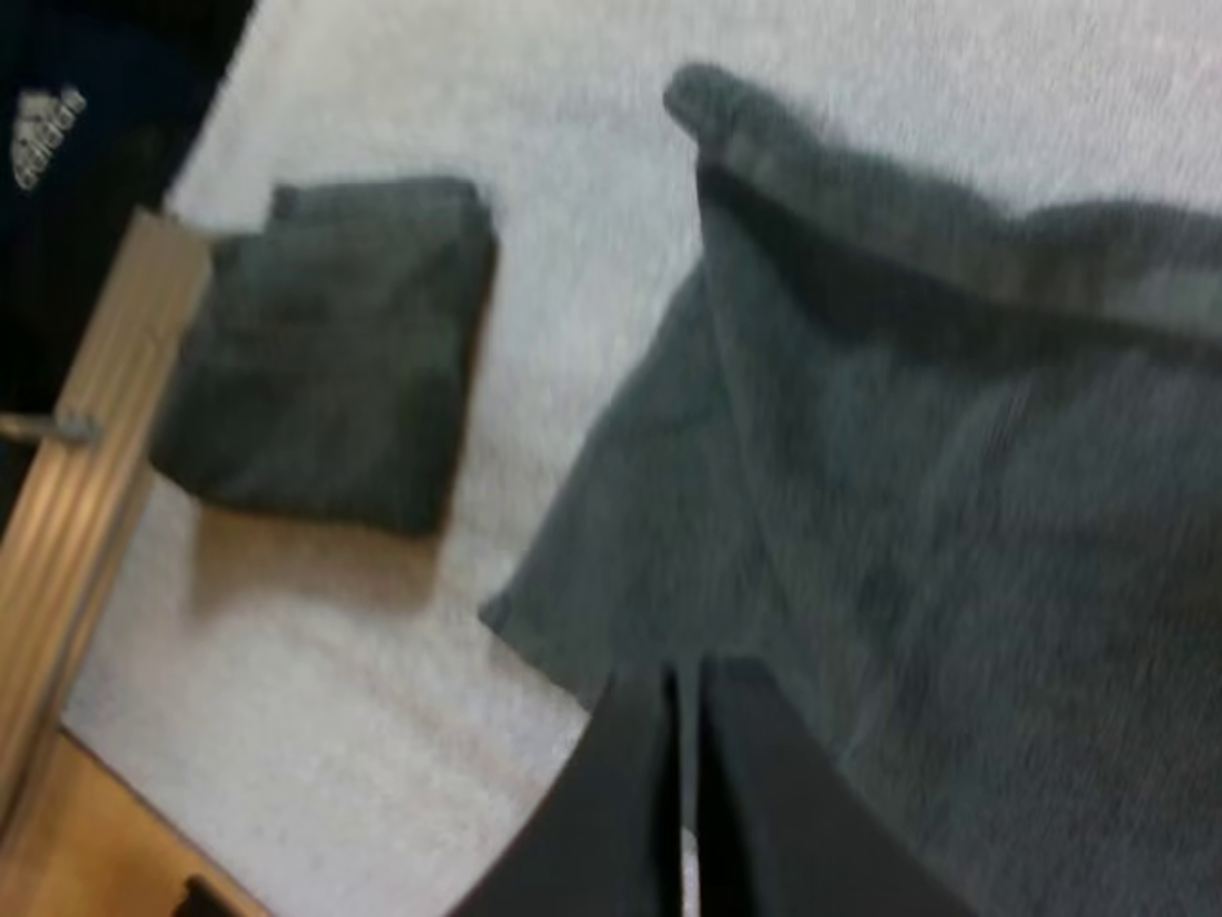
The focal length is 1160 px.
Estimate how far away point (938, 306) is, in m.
0.359
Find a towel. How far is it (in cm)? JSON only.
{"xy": [955, 497], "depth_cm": 34.2}
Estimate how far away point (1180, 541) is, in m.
0.309
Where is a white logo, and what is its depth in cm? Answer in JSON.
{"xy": [48, 134], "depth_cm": 72.2}
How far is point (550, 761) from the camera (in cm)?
40.2
